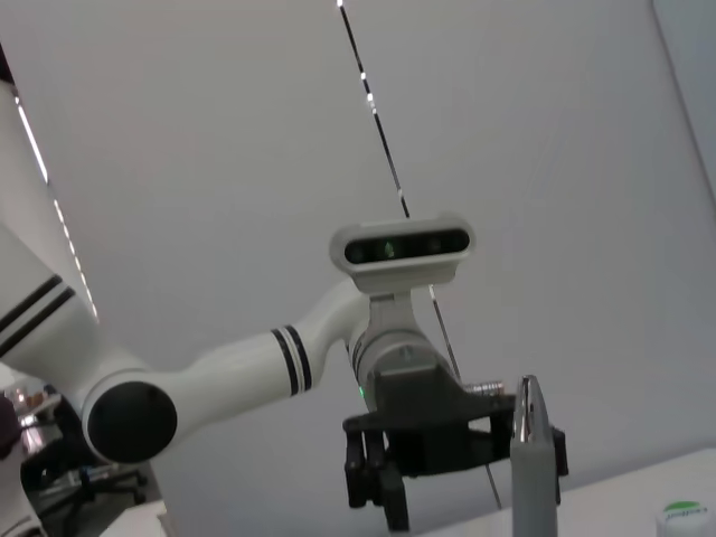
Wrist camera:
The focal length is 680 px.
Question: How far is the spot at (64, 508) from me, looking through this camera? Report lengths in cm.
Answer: 350.9 cm

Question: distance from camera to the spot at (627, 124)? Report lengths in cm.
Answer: 82.9 cm

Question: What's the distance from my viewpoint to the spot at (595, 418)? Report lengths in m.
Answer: 0.858 m

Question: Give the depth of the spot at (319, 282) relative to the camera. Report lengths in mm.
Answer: 854 mm

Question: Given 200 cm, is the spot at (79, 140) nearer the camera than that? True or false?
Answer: True

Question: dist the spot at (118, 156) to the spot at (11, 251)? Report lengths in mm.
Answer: 365 mm

